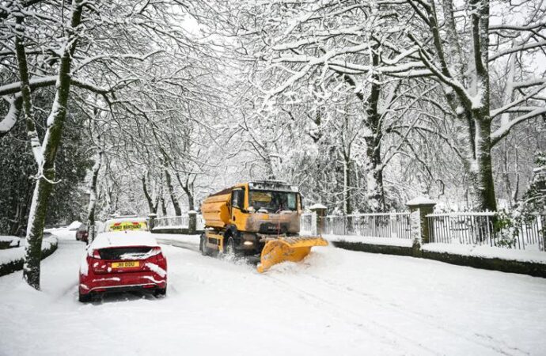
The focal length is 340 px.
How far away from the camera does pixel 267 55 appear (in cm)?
955

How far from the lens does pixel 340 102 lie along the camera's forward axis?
12312mm

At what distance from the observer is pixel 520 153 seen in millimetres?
37812

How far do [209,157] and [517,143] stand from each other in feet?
70.9

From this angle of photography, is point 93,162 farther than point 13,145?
Yes

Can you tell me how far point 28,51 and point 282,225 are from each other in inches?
345

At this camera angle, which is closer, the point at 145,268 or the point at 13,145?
the point at 145,268

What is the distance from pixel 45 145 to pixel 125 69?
2.82m

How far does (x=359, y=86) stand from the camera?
8797 millimetres

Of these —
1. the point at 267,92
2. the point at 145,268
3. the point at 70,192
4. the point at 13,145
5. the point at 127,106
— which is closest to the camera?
the point at 145,268

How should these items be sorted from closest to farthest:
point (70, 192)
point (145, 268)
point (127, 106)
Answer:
1. point (145, 268)
2. point (127, 106)
3. point (70, 192)

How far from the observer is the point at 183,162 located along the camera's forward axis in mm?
11555

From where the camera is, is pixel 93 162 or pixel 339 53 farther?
pixel 93 162

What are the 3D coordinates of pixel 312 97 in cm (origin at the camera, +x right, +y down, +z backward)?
(122, -246, -1040)

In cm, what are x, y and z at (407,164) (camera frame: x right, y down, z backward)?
(743, -72, -1873)

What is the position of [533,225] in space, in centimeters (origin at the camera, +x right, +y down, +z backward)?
(629, 115, -820)

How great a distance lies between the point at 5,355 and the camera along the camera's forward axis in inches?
162

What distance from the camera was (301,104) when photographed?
13.0 m

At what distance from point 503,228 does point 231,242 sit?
27.1 feet

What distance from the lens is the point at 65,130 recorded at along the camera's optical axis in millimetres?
16609

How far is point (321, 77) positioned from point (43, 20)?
275 inches

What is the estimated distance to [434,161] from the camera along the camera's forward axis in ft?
59.4

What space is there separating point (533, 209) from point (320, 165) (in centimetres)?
1142
